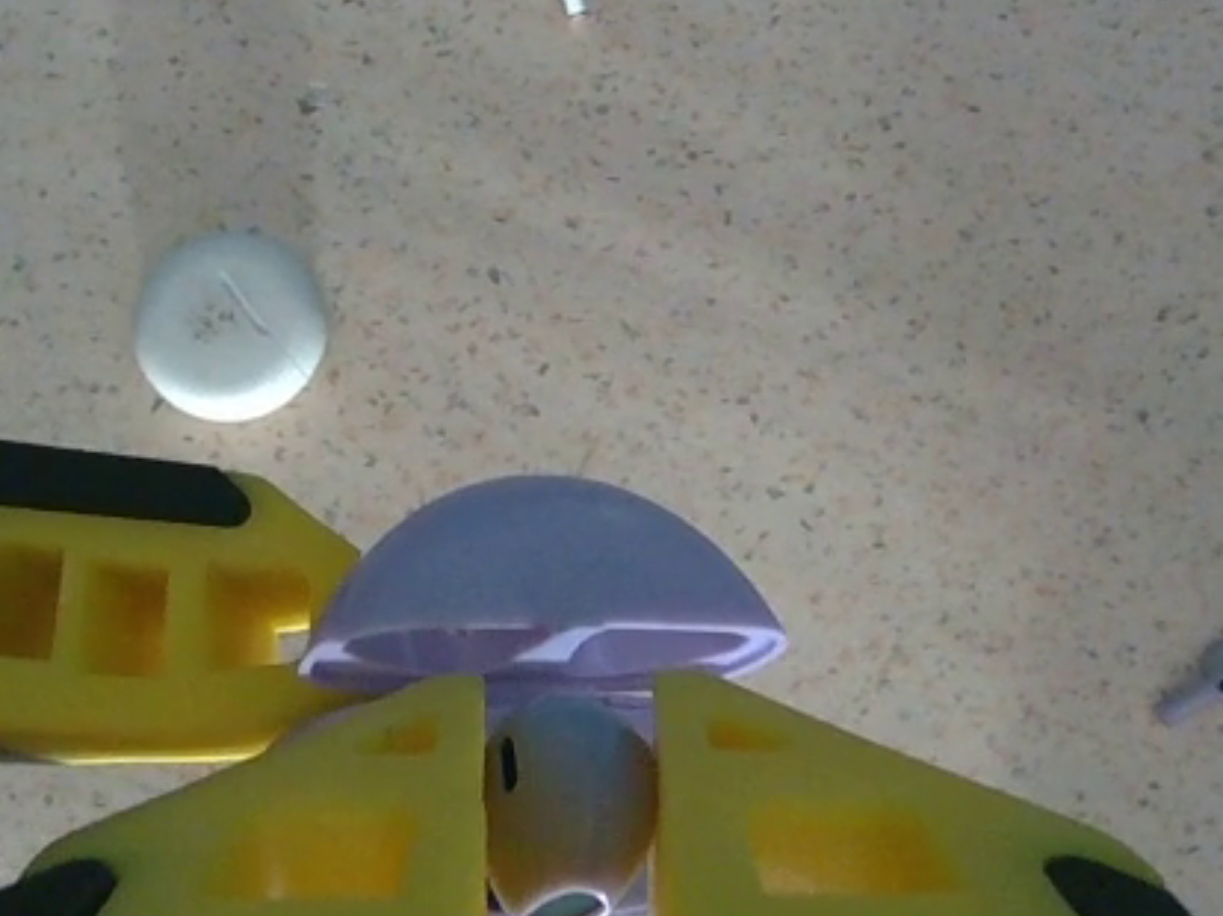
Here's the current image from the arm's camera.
If a printed copy of the photo were rotated by 180 degrees twice, where would the round white puck be, left or right?
left
Nudging the round white puck so it sits further from the image's vertical centre line means moving it which way, right or left?
left
Towing the round white puck and the earbud at column 571, row 787 away from the lens together, is the earbud at column 571, row 787 the trailing one?
yes
Suppose a lens blur is added that grows stronger with distance from the camera. Which of the round white puck or the earbud at column 571, row 787 would be more blurred?
the round white puck
